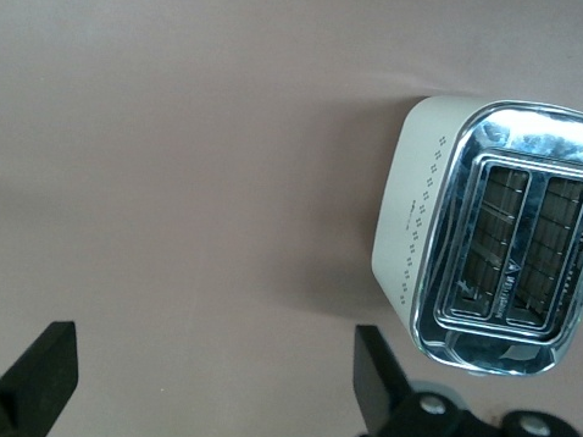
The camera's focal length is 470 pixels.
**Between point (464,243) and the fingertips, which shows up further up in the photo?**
point (464,243)

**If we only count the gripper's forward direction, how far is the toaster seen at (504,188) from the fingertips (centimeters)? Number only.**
26

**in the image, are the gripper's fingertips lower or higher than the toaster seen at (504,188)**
lower

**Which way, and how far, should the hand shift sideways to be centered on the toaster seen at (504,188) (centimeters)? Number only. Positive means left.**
-24

